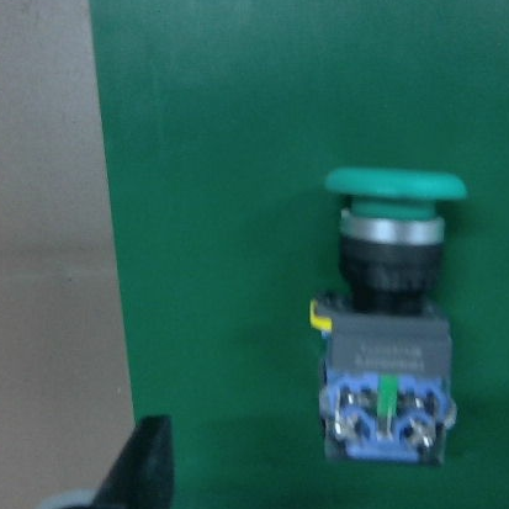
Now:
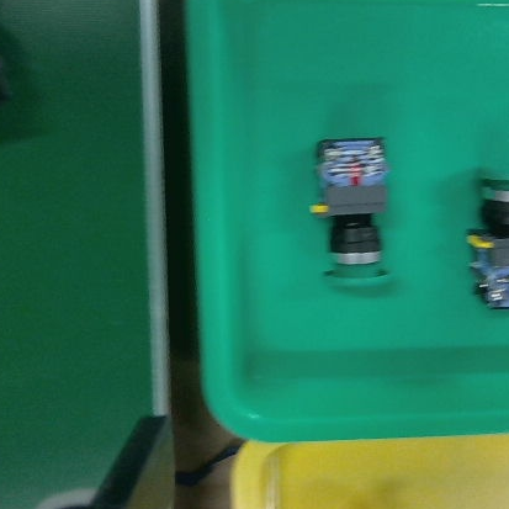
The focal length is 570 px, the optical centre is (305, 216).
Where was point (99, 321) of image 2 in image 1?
out of view
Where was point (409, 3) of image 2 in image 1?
out of view
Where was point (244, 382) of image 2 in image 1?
out of view
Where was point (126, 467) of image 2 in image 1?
on the gripper
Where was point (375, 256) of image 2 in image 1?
out of view
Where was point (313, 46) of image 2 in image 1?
out of view
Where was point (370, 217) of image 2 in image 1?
out of view
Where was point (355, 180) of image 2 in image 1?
out of view
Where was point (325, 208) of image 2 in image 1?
out of view
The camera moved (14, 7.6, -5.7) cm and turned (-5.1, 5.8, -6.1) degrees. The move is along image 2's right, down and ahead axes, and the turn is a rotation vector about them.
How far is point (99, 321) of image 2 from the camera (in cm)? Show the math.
In image 1: out of view, so can't triangulate
Depth by eye ≈ 25.0 cm
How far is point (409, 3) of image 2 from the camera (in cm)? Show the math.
In image 1: out of view, so can't triangulate
Depth by eye ≈ 30.8 cm
